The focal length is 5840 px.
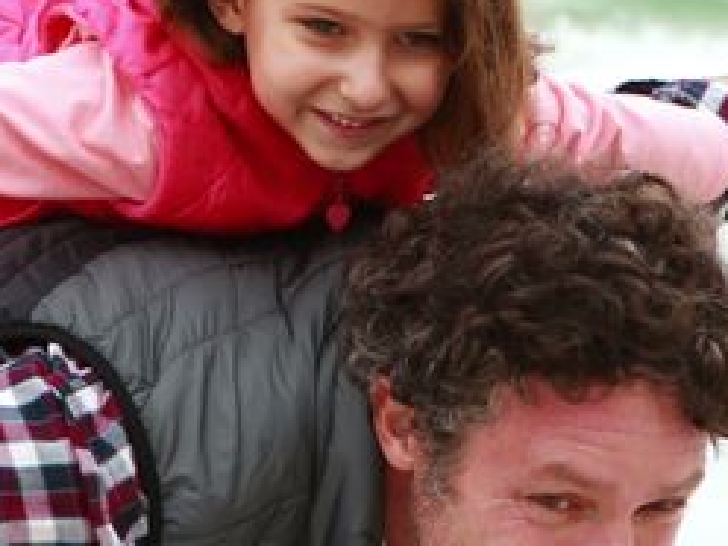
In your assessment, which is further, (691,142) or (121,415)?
(691,142)

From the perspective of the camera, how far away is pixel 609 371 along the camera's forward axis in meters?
4.83

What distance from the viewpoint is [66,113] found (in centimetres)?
539

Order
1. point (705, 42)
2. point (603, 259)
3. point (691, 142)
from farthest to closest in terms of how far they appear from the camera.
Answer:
point (705, 42) > point (691, 142) > point (603, 259)

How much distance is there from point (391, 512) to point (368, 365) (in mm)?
203

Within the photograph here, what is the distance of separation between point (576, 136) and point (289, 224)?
463 mm

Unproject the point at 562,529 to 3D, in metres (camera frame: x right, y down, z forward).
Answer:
(0.17, 0.22, 4.95)

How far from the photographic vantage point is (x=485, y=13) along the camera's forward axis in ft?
17.5

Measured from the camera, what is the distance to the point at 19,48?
5.73 metres

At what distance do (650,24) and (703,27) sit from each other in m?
0.15

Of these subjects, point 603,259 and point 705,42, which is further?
point 705,42

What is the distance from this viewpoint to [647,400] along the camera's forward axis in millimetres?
4867

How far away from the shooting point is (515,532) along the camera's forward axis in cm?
495

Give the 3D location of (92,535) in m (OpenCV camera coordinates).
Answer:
(-0.22, 0.22, 4.79)

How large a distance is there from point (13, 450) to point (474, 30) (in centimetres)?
78

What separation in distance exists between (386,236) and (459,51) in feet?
1.06

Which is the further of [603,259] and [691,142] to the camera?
[691,142]

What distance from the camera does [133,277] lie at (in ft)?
16.9

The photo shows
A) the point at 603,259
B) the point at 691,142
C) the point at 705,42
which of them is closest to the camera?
the point at 603,259

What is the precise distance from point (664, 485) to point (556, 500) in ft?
0.30

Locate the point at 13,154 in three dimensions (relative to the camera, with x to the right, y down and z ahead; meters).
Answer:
(-0.32, -0.11, 5.32)

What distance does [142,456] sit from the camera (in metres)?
4.86

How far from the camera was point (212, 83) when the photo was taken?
549cm
